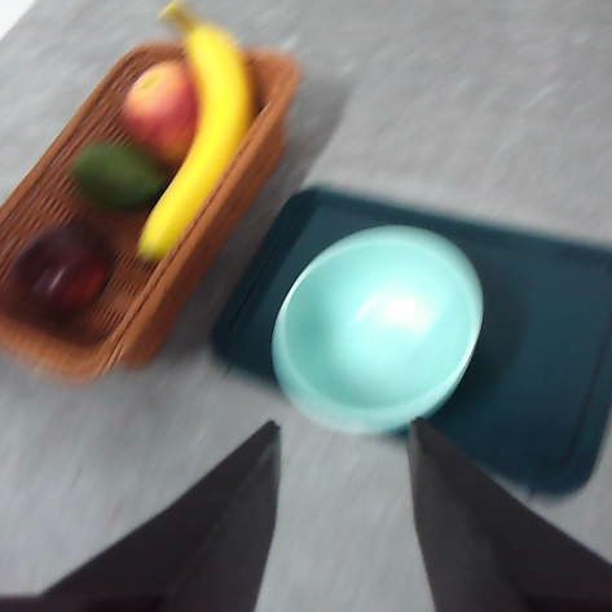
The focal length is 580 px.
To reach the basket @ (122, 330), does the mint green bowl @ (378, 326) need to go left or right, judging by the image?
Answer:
Left.
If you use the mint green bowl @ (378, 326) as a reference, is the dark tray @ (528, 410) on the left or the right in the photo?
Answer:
Right.
